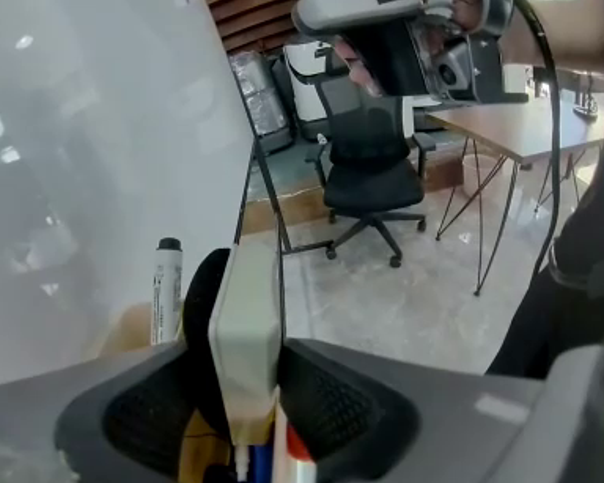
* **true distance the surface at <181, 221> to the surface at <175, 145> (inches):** 4
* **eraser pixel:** <246, 306>
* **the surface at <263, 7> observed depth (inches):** 81
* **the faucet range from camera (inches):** Can't see any faucet
